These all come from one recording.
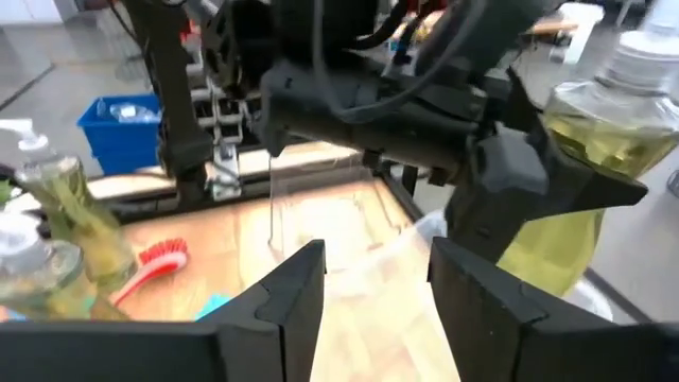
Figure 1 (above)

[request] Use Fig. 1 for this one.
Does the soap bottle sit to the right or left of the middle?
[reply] left
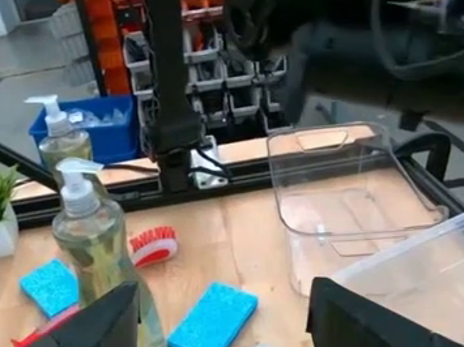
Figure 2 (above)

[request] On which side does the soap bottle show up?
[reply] left
